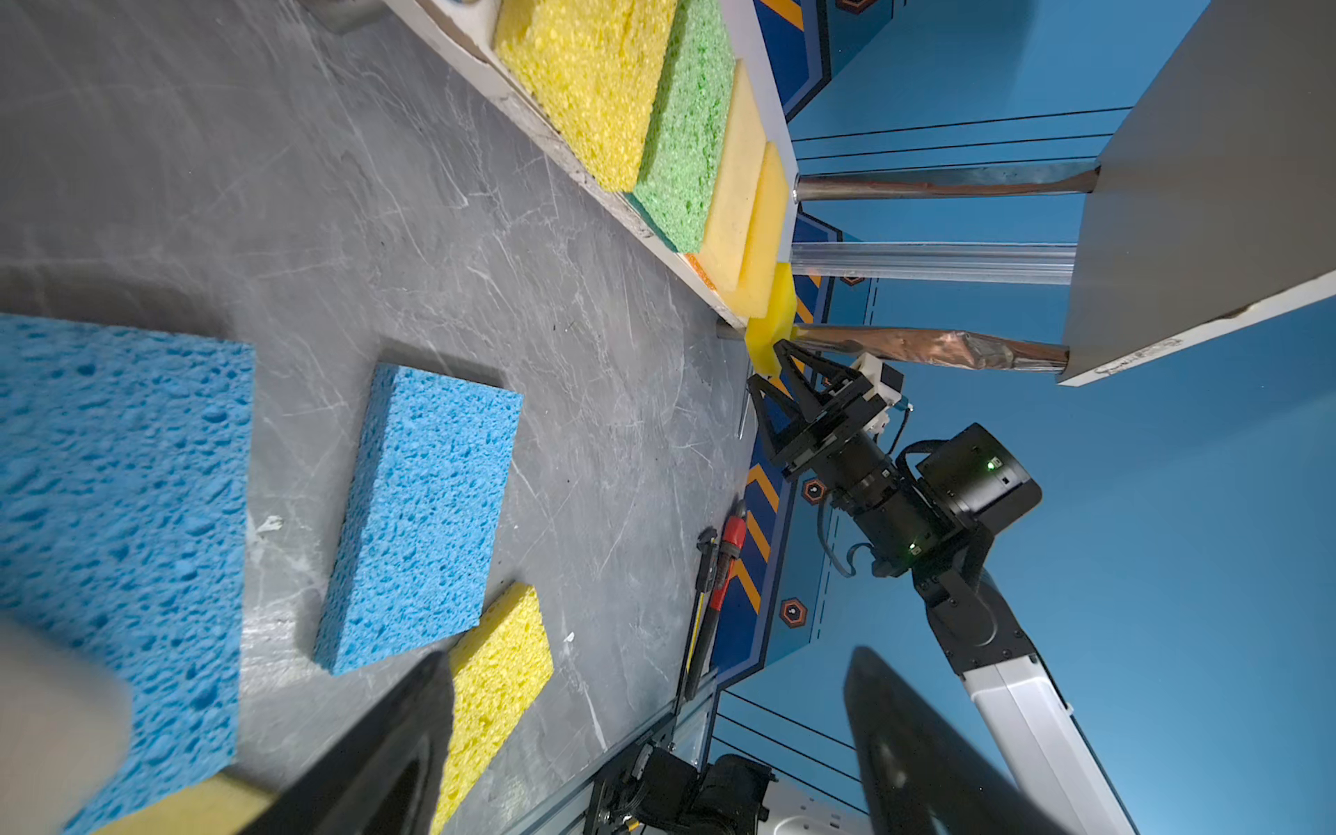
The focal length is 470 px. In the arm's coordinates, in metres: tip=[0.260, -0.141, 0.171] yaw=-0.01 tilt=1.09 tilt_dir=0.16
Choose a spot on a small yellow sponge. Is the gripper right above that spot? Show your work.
Small yellow sponge: pixel (503, 653)
Where the gripper would land: (238, 496)
Offset right in the image ≈ 0.093 m
Offset up in the image ≈ -0.137 m
Image right, in the arm's axes = (cos(yaw), sin(yaw)) = (cos(-0.01), sin(-0.01)) = (1.000, -0.010)
Image up, in the arm's axes = (-sin(yaw), cos(yaw)) = (0.010, 1.000)
Move = offset right × image right + offset up × image up = 0.093 × (1.000, -0.010) + (-0.137) × (0.010, 1.000) = (0.092, -0.138) m
Goal = tip + move = (0.260, -0.141) + (0.092, -0.138) = (0.352, -0.279) m
Length of the move = √(0.092² + (-0.138)²) = 0.166 m
Lined up (within 0.02 m)? 0.166 ≥ 0.02, so no
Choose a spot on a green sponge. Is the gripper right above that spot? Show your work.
Green sponge: pixel (684, 143)
Where the gripper would land: (238, 496)
Offset right in the image ≈ 0.176 m
Offset up in the image ≈ 0.124 m
Image right, in the arm's axes = (cos(yaw), sin(yaw)) = (cos(-0.01), sin(-0.01)) = (1.000, -0.010)
Image up, in the arm's axes = (-sin(yaw), cos(yaw)) = (0.010, 1.000)
Move = offset right × image right + offset up × image up = 0.176 × (1.000, -0.010) + 0.124 × (0.010, 1.000) = (0.177, 0.122) m
Goal = tip + move = (0.260, -0.141) + (0.177, 0.122) = (0.437, -0.019) m
Length of the move = √(0.177² + 0.122²) = 0.215 m
Lined up (within 0.02 m)? 0.215 ≥ 0.02, so no
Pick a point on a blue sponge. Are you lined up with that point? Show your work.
Blue sponge: pixel (438, 430)
Where the gripper would land: (238, 496)
Offset right in the image ≈ 0.069 m
Offset up in the image ≈ 0.004 m
Image right, in the arm's axes = (cos(yaw), sin(yaw)) = (cos(-0.01), sin(-0.01)) = (1.000, -0.010)
Image up, in the arm's axes = (-sin(yaw), cos(yaw)) = (0.010, 1.000)
Move = offset right × image right + offset up × image up = 0.069 × (1.000, -0.010) + 0.004 × (0.010, 1.000) = (0.069, 0.003) m
Goal = tip + move = (0.260, -0.141) + (0.069, 0.003) = (0.329, -0.138) m
Length of the move = √(0.069² + 0.003²) = 0.069 m
Lined up (within 0.02 m)? 0.069 ≥ 0.02, so no
